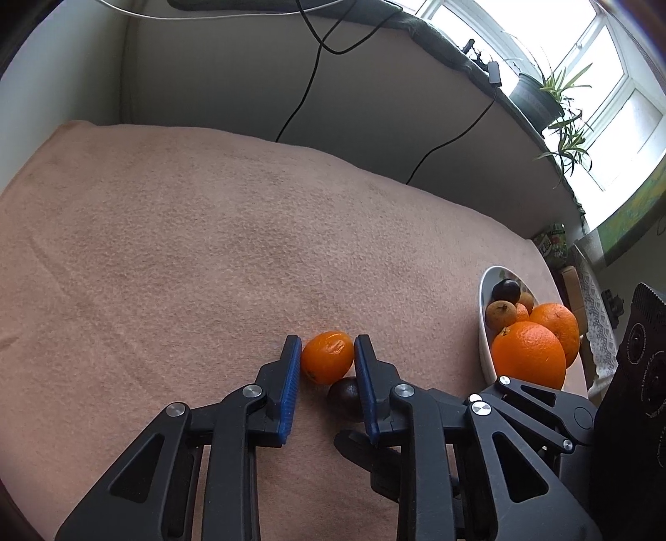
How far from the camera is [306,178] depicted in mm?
195

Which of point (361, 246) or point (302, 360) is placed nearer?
point (302, 360)

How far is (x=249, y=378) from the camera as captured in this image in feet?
0.357

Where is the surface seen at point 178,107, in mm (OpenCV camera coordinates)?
(-207, -234, 251)

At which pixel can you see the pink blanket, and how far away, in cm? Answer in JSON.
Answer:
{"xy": [208, 258], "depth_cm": 12.9}

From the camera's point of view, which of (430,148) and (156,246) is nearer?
(156,246)

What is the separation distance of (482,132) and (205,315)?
49.7cm

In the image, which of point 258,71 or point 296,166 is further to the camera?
point 258,71

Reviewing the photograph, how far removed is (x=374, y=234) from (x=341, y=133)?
22.6 cm

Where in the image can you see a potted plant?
(541, 96)

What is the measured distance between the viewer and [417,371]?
14.9 centimetres

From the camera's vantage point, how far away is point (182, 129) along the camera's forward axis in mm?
171

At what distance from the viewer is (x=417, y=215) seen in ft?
0.799

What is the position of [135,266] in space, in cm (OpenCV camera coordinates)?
(-10.2, -0.5, 10.7)

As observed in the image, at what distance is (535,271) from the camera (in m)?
0.358

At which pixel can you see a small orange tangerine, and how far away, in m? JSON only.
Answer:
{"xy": [326, 361], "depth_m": 0.112}

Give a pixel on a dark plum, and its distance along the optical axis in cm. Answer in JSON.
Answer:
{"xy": [346, 398], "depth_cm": 10.6}

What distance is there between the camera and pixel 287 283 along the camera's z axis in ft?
0.470

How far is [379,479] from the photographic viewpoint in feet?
0.237

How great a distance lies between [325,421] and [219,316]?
2.93 inches

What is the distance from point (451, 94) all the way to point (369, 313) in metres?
0.369
